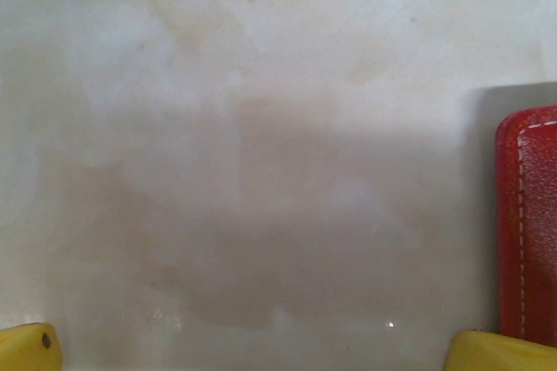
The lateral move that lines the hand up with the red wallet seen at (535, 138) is 53 millimetres right.
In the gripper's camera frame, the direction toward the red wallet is up.
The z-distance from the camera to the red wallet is 75 millimetres.
